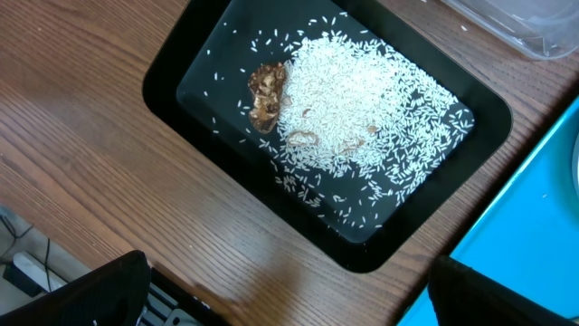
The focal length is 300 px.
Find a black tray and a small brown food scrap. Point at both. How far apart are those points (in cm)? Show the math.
Black tray: pixel (360, 248), depth ≈ 28.9 cm
Small brown food scrap: pixel (268, 77), depth ≈ 25.4 cm
Offset in the image plane ≈ 18.1 cm
Depth offset = 28.9 − 25.4 = 3.5 cm
Total distance = √(offset in the image plane² + depth offset²) = √(18.1² + 3.5²) = 18.4 cm
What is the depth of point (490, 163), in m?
0.262
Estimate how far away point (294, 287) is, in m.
0.317
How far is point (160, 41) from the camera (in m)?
0.295
